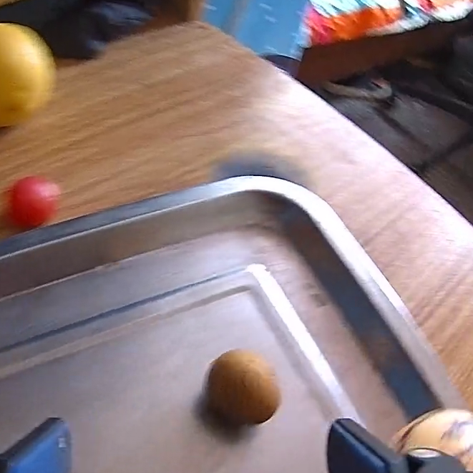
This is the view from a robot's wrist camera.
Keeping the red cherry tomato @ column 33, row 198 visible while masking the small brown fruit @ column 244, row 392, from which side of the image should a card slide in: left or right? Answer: right
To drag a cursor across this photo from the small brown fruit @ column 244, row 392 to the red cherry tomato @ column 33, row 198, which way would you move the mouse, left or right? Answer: left
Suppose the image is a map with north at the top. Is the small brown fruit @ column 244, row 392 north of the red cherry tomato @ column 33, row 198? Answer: no
